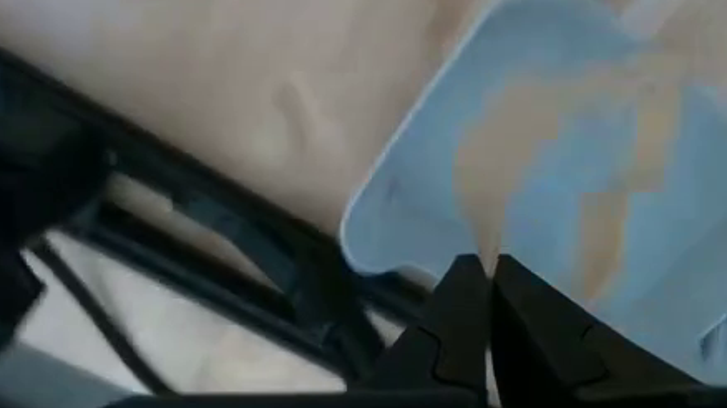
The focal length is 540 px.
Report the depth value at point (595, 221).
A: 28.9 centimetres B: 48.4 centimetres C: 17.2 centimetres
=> A
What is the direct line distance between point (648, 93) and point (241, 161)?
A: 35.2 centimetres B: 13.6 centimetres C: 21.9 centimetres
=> C
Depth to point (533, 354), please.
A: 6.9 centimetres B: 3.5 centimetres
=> A
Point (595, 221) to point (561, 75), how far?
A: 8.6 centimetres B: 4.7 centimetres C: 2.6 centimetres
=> A
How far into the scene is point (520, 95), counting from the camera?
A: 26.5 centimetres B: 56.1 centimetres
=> A
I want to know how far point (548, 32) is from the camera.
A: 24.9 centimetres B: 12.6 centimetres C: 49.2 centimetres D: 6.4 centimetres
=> A
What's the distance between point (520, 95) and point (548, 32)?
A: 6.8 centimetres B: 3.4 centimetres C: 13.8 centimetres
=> B
